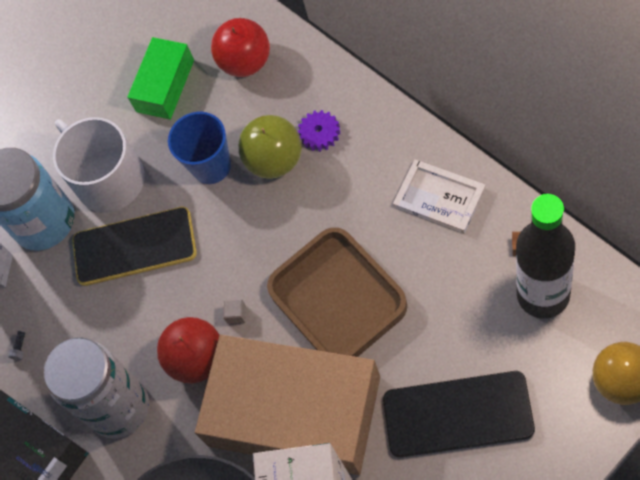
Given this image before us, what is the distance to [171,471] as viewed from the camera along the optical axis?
131.0cm

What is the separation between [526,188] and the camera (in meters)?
1.416

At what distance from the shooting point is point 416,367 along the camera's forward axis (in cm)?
135.1

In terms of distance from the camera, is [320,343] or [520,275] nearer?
[520,275]

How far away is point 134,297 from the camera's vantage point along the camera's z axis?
143.8 centimetres

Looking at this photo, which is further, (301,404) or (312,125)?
(312,125)

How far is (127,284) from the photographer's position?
1446 millimetres

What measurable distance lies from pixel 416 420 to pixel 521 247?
0.233 m

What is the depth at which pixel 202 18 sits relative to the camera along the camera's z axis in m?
1.581

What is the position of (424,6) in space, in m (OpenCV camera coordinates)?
(0.164, -0.367, 1.898)

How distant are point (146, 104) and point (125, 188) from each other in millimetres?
118

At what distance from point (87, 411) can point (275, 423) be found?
197mm

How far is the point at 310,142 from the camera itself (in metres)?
1.470

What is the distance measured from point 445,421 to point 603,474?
0.175 m

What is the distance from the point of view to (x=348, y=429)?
4.164 feet

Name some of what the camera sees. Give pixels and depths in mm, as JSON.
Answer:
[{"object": "gear", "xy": [322, 136], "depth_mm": 1471}, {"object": "mug", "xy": [95, 159], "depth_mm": 1517}]

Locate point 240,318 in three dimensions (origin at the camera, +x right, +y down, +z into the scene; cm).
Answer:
(-9.1, 9.0, 138.8)

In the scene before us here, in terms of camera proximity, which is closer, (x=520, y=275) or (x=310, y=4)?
(x=520, y=275)
